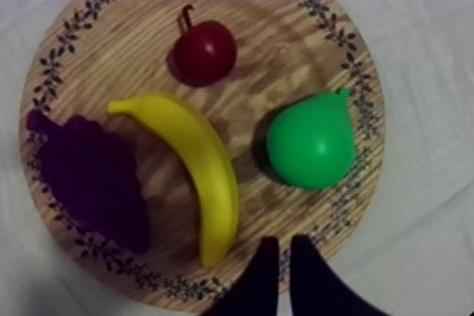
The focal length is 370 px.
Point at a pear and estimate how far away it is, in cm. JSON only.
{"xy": [310, 142], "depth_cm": 26.0}
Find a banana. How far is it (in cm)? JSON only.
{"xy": [200, 163], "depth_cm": 26.6}
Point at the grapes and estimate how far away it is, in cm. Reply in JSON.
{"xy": [90, 180], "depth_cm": 23.2}
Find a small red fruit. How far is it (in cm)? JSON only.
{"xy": [204, 53], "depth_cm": 25.2}
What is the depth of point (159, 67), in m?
0.29
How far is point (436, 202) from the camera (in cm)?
35.9
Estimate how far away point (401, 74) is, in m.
0.34
